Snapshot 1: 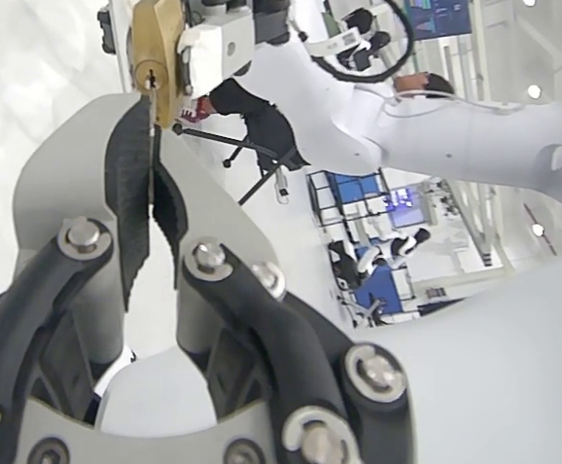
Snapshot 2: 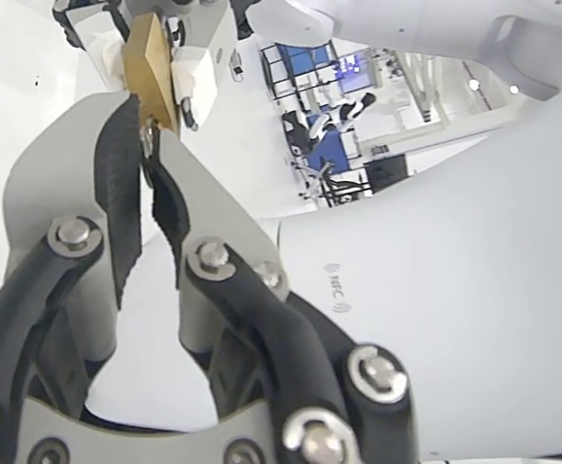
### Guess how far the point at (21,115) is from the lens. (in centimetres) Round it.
30 cm

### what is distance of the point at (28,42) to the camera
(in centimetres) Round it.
32 cm

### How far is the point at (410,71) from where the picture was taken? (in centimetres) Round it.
609 cm

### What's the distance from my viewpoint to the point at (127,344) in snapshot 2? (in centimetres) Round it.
41 cm

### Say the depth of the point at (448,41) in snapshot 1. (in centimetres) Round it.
591 cm

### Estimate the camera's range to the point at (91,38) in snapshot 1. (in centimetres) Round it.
42 cm

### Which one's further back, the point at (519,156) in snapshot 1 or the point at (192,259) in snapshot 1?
the point at (519,156) in snapshot 1

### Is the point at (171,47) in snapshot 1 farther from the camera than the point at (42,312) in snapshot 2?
yes

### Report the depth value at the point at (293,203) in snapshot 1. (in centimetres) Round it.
488 cm

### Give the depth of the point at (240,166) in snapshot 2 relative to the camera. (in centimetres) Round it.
357 cm

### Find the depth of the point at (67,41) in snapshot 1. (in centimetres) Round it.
37 cm

